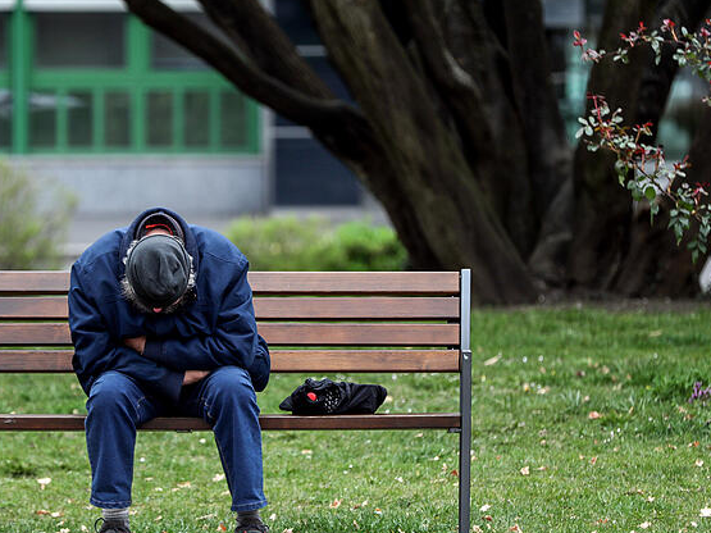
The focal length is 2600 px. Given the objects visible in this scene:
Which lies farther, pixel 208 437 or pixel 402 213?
pixel 402 213

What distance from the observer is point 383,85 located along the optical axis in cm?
1975

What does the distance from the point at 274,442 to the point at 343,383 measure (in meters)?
4.28

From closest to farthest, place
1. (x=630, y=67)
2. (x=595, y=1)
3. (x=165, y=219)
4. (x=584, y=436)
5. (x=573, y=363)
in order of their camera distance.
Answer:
(x=165, y=219) < (x=584, y=436) < (x=573, y=363) < (x=630, y=67) < (x=595, y=1)

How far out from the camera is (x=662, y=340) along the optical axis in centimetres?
1697

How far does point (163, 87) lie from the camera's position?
192 ft

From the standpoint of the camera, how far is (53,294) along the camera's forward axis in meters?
10.1

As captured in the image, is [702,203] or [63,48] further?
[63,48]

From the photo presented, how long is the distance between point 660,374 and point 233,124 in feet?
146

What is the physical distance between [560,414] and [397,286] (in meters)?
4.25

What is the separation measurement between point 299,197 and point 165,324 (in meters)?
47.4

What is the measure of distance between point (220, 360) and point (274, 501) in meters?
2.21

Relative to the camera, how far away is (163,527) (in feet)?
32.0

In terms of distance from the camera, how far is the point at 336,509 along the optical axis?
1035 centimetres

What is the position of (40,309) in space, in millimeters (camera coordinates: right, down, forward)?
(-1141, 155, 9424)

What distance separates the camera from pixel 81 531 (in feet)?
32.3

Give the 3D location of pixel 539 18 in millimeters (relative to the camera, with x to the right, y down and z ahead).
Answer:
(1625, -2184, 22945)

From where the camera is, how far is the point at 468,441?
8729 mm

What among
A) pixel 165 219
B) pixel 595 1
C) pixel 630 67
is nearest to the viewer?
pixel 165 219

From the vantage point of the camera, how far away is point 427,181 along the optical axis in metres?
20.2

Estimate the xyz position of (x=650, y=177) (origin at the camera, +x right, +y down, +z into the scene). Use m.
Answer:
(0.94, -0.28, 8.29)

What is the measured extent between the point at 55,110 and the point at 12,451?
46.3 meters

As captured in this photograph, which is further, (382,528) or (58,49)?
(58,49)
